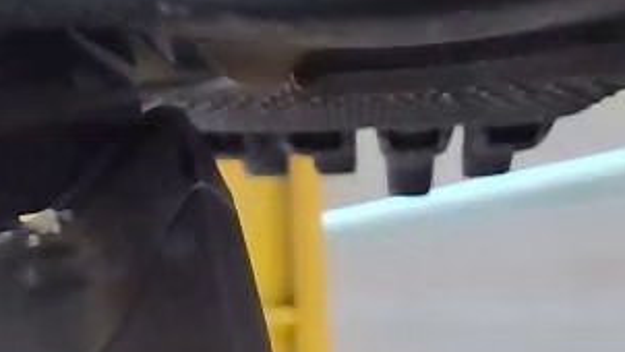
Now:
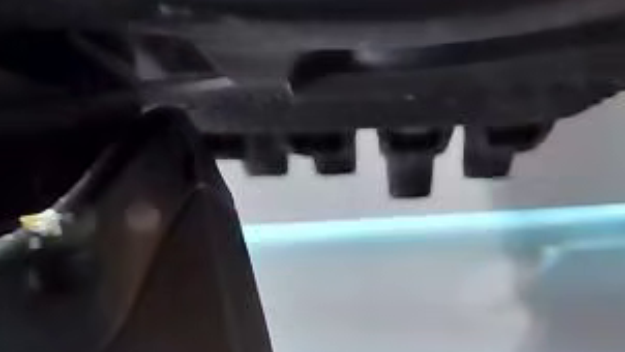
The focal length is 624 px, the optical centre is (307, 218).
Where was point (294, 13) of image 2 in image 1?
on the gripper
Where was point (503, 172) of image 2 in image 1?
on the gripper
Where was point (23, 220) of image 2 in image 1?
on the gripper
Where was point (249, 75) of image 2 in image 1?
on the gripper
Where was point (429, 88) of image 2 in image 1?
on the gripper
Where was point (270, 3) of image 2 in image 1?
on the gripper
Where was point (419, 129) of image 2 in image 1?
on the gripper
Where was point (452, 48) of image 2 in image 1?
on the gripper
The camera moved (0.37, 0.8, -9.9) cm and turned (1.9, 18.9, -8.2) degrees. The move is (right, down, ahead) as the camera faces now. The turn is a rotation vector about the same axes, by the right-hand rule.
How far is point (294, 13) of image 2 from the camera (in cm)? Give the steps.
In image 1: it moves with the camera, so can't triangulate
Depth by eye ≈ 6.3 cm
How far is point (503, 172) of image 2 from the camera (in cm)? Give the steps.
In image 1: it moves with the camera, so can't triangulate
Depth by eye ≈ 9.5 cm
